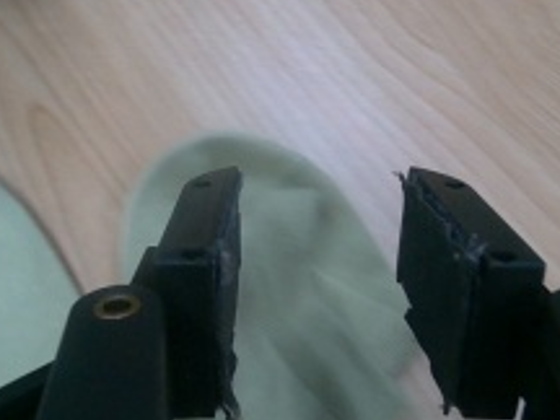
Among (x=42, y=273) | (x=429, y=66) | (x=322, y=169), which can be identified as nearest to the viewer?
(x=42, y=273)

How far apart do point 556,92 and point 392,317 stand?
0.106 m

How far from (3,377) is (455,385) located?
0.117 m

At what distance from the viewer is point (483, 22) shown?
21.2 centimetres

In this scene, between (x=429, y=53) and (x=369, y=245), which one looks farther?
(x=429, y=53)

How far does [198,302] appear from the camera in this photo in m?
0.069

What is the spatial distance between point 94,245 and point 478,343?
11.8cm

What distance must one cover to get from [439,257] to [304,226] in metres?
0.087

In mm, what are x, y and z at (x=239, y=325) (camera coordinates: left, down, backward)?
(11, 32, -159)

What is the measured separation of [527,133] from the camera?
19.4 centimetres

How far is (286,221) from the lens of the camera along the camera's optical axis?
173mm

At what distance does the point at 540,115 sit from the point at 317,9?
0.288ft

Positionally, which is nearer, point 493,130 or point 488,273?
point 488,273

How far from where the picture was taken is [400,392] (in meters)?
0.157

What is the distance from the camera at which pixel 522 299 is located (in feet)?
0.247

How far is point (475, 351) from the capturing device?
0.078m

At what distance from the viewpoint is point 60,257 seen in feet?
0.532

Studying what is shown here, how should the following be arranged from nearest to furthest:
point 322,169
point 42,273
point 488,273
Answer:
point 488,273 < point 42,273 < point 322,169

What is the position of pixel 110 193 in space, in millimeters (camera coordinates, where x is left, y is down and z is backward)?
(52, -5, -170)

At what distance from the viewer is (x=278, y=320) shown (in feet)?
0.528

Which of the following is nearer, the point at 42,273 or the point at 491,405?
the point at 491,405

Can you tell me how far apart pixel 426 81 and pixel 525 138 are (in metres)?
0.038

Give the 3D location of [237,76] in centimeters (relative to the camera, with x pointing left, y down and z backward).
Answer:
(1.5, -4.6, -19.1)
